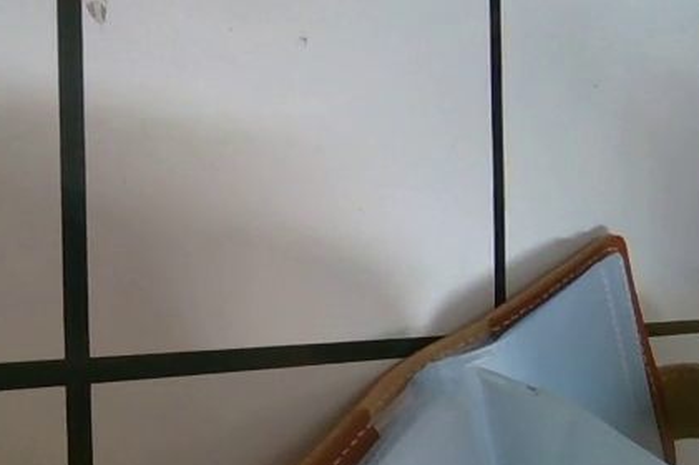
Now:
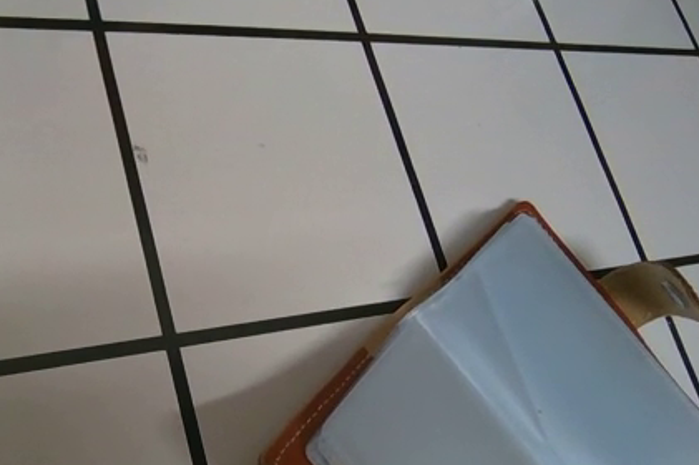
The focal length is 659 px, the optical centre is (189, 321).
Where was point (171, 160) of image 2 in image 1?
[148, 29]
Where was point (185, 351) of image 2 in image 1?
[98, 391]
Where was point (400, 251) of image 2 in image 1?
[457, 262]
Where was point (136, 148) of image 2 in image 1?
out of view
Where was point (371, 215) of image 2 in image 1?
[429, 196]
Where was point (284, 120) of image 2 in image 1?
[347, 5]
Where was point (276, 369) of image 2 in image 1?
[237, 432]
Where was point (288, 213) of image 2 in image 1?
[315, 170]
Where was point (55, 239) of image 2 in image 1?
out of view
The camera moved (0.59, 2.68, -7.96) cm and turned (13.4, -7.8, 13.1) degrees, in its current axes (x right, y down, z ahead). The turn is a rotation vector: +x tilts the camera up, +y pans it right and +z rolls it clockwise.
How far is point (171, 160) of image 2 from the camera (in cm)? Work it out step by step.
Same point in image 1: (148, 29)
Lens distortion: small
With the camera's turn undone = (148, 29) rotated by (-13.4, 7.8, -13.1) degrees = (194, 204)
Parallax in y = 204 - 160 = 44 px
Pixels from centre = 204 - 321 = -117 px
Depth = (focal length * move down - pixels from centre * move ahead) / parallax = (659 * 2.68 - (-117) * (-7.96)) / 44 = (1766.12 - 931.32) / 44 = 834.8 / 44 = 19.0 cm
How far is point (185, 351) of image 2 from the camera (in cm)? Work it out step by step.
Same point in image 1: (98, 391)
Lens distortion: small
With the camera's turn undone = (98, 391) rotated by (-13.4, 7.8, -13.1) degrees = (223, 561)
Parallax in y = 561 - 351 = 210 px
Pixels from centre = 561 - 321 = 240 px
Depth = (focal length * move down - pixels from centre * move ahead) / parallax = (659 * 2.68 - 240 * (-7.96)) / 210 = (1766.12 - (-1910.4)) / 210 = 3676.52 / 210 = 17.5 cm
